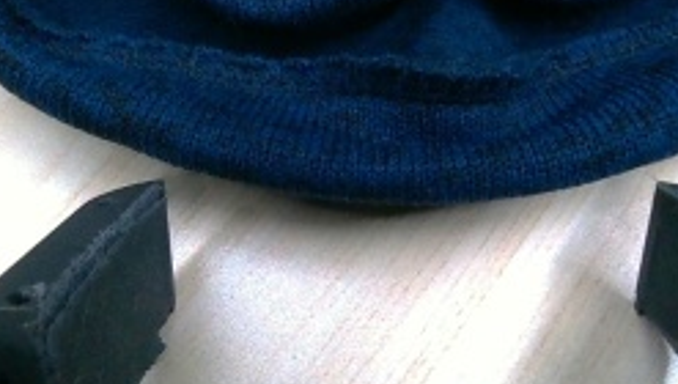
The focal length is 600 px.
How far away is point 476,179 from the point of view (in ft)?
0.313

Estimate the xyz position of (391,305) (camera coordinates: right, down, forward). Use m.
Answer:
(0.009, 0.021, 0.108)

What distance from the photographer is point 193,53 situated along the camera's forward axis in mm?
112

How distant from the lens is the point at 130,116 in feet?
0.331

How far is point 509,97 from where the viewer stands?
10.3 cm

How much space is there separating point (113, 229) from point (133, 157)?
0.051 meters

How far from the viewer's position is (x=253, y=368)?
0.342ft

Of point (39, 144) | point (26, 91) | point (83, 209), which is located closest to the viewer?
point (83, 209)

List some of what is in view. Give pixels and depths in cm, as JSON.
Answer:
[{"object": "ribbed brim", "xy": [418, 124], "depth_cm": 10.1}]

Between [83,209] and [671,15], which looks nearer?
[83,209]

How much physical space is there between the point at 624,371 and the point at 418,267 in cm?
4.0

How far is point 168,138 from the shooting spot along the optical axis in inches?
3.90

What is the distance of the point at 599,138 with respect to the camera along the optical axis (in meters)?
0.094

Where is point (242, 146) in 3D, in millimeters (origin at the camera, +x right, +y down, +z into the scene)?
(-16, -7, 98)

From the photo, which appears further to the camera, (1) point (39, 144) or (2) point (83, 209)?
(1) point (39, 144)

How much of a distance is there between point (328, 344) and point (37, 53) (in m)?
0.074

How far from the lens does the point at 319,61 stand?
0.350ft

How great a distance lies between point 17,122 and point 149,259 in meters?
0.066
